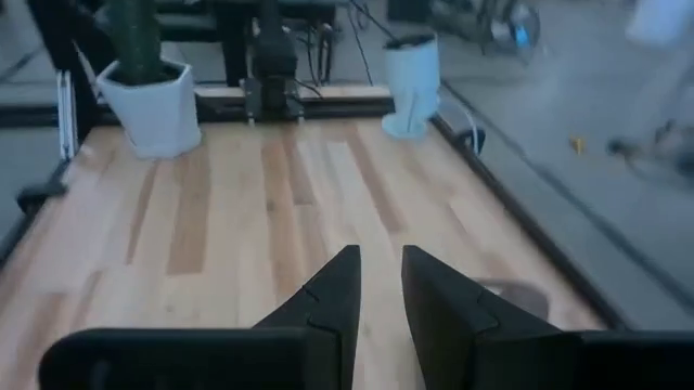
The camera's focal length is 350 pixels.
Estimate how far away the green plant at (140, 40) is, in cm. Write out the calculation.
Real size ≈ 6.9 cm
Edge pixels: (113, 44), (160, 38)
Size in the image = √((160 − 113)² + (44 − 38)²) = 47 px
Depth = focal length × real size ÷ size in the image = 350 × 6.9 ÷ 47 = 51.4 cm
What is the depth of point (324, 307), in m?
0.066
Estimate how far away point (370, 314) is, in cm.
43.0
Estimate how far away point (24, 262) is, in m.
0.438
